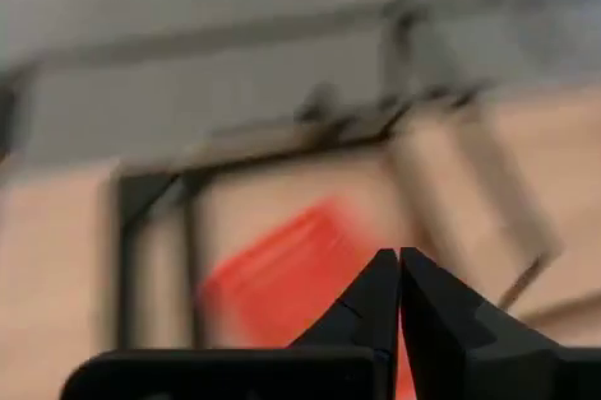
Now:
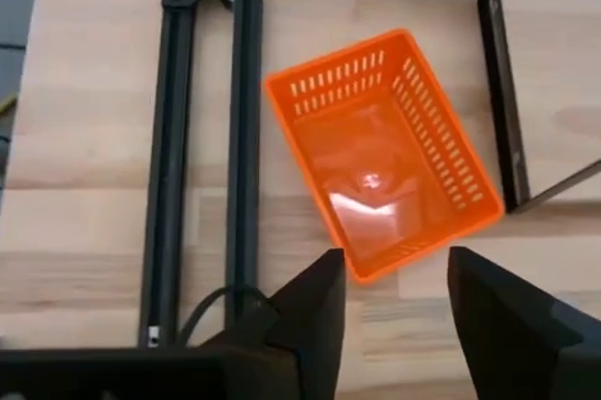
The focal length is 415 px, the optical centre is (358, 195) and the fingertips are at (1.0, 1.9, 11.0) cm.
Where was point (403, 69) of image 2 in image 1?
[335, 234]
